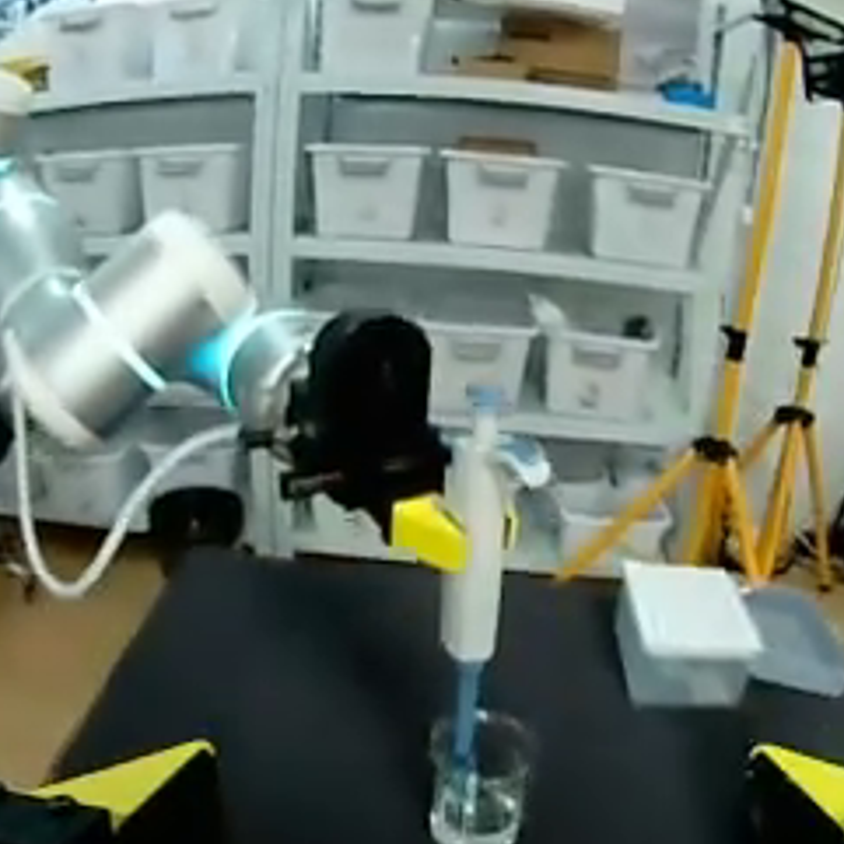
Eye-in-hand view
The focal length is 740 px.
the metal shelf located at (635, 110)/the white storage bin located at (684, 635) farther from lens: The metal shelf
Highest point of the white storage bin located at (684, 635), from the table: 0.066 m
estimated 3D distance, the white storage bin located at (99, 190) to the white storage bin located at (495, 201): 1.047 m
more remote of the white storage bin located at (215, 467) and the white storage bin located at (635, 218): The white storage bin located at (215, 467)
